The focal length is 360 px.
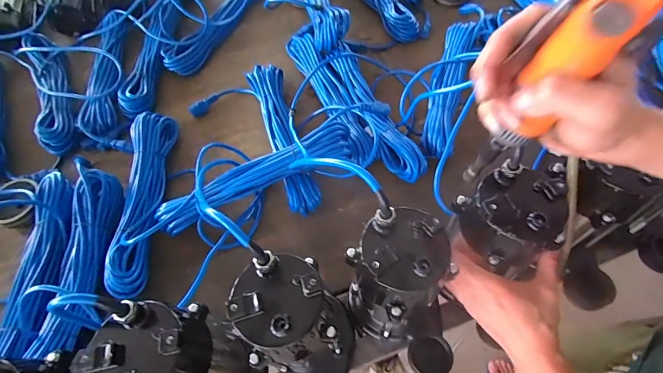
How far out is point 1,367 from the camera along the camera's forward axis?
12.50 inches

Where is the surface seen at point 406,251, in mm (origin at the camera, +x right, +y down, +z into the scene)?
(71, 61, 336)

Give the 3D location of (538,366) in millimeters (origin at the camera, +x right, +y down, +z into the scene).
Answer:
(211, 184, 363)

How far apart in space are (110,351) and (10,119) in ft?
2.684

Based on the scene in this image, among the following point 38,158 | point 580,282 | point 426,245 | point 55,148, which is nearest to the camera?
point 426,245

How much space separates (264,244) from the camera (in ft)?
2.013

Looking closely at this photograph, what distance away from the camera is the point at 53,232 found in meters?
0.576

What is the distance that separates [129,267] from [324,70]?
492 millimetres

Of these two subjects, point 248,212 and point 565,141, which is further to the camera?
point 248,212

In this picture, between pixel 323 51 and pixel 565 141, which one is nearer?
pixel 565 141

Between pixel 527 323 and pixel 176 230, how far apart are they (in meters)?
0.508

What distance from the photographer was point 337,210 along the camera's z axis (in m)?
0.623

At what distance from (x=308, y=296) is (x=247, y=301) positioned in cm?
5.4

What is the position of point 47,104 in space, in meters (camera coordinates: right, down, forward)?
(-0.585, -0.168, 0.734)

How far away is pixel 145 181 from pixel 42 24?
0.579 meters

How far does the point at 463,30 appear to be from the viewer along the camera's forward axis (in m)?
0.765

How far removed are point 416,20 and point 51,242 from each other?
2.698 feet

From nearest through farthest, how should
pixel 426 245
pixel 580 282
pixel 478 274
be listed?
pixel 426 245 → pixel 478 274 → pixel 580 282

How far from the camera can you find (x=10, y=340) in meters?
0.474

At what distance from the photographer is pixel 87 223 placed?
0.594m

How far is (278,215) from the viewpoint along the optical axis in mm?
633

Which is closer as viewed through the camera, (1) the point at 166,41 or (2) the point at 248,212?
(2) the point at 248,212

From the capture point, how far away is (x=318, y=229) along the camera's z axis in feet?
2.019
